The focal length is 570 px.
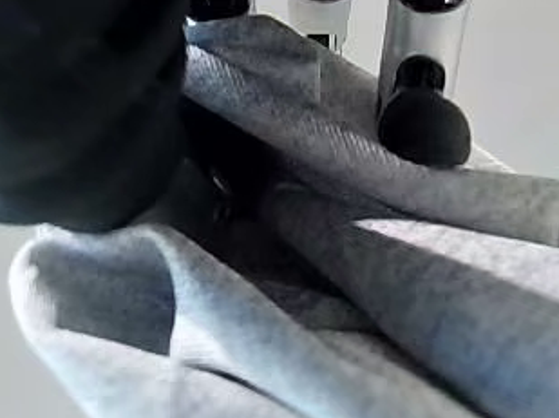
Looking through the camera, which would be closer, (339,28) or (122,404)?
(122,404)

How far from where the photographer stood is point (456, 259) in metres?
0.089

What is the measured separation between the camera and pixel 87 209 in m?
0.085

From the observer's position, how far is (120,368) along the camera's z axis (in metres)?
0.086

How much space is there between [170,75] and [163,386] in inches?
1.70

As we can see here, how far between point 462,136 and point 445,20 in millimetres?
23

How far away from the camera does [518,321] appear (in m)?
0.083

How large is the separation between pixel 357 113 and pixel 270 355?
0.162ft

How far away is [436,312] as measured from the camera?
87mm

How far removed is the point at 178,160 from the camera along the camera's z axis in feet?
0.301

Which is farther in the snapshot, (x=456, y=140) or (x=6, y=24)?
(x=456, y=140)

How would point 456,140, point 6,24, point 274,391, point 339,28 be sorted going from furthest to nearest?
point 339,28
point 456,140
point 274,391
point 6,24

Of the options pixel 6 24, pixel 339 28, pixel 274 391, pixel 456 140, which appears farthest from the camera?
pixel 339 28

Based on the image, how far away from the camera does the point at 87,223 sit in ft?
0.290

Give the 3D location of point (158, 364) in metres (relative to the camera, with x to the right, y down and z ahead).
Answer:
(-0.017, 0.022, 0.085)

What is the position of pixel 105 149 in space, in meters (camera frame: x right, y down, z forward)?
(-0.023, -0.008, 0.076)

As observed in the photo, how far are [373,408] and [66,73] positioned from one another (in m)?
0.056

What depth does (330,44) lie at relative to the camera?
0.423 ft

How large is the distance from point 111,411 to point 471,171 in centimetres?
7.0

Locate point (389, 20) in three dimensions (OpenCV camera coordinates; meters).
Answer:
(0.022, -0.038, 0.111)

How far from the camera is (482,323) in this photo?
0.278 ft

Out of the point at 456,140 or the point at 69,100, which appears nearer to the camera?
the point at 69,100
